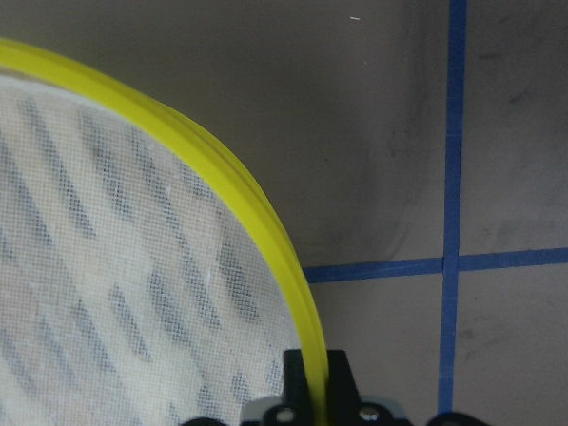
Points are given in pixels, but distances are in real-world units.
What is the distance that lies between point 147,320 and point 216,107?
119 millimetres

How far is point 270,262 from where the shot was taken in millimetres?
123

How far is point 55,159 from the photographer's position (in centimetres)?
14.9

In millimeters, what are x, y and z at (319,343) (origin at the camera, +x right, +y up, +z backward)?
(10, -39, -130)

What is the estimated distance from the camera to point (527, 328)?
0.911 feet

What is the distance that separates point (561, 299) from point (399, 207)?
0.13m

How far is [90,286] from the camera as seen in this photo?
6.35 inches

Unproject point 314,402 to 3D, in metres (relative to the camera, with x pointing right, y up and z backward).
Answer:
(0.009, -0.058, -0.134)

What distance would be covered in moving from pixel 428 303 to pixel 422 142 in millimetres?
97

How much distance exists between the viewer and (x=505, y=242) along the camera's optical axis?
26.6 cm

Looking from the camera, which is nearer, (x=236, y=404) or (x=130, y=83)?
(x=236, y=404)

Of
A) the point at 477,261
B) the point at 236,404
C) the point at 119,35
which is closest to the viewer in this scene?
the point at 236,404

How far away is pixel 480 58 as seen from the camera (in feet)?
0.80

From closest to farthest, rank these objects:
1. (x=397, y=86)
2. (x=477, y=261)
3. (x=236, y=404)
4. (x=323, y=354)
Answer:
(x=323, y=354)
(x=236, y=404)
(x=397, y=86)
(x=477, y=261)

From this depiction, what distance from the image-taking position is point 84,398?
16.7 cm

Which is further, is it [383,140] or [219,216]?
[383,140]

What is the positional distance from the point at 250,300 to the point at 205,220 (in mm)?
33

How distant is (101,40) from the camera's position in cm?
22.0

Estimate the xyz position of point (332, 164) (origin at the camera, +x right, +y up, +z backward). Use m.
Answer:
(0.027, 0.027, -0.245)

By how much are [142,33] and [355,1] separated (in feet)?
0.37

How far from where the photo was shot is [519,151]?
0.26m

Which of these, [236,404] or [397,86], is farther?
[397,86]
